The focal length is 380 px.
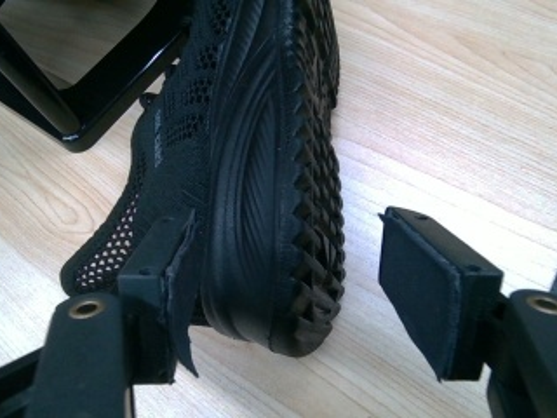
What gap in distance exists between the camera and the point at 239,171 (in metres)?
0.131

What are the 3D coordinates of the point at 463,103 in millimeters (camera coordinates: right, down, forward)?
(111, -64, 233)

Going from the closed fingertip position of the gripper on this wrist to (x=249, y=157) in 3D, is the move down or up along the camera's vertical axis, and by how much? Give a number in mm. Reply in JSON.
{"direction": "up", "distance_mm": 24}

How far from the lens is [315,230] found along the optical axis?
13.7 centimetres

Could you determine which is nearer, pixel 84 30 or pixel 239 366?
pixel 239 366

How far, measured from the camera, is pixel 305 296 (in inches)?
4.92

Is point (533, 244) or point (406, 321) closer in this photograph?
point (406, 321)

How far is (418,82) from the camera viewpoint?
9.56 inches

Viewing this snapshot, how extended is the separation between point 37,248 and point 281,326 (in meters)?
0.172

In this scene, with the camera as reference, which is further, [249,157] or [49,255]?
[49,255]

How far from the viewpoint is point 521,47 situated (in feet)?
0.811

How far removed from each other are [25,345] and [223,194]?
151 mm

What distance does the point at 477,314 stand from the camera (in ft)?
0.237

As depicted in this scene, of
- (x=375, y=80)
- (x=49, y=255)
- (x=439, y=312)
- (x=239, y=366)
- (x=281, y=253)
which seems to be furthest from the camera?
(x=375, y=80)

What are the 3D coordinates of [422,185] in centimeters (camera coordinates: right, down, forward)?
(7.9, -1.3, 21.2)

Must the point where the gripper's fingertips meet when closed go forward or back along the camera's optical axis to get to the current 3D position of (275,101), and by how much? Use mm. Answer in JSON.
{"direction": "forward", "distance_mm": 24}

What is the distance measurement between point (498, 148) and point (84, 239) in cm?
24.3

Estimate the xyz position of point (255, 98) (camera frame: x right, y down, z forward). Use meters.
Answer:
(-0.009, -0.041, 0.140)

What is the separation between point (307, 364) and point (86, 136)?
0.633 ft

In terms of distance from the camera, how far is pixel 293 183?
122mm

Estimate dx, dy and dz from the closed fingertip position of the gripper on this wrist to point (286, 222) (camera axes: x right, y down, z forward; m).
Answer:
(-0.001, -0.002, 0.007)

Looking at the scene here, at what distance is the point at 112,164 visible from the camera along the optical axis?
9.34 inches

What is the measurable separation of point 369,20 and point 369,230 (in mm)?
161

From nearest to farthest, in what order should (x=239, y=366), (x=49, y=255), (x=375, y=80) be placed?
(x=239, y=366), (x=49, y=255), (x=375, y=80)

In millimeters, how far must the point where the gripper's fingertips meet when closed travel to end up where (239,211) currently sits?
23

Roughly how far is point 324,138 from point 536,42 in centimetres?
18.1

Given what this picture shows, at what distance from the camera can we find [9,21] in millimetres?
308
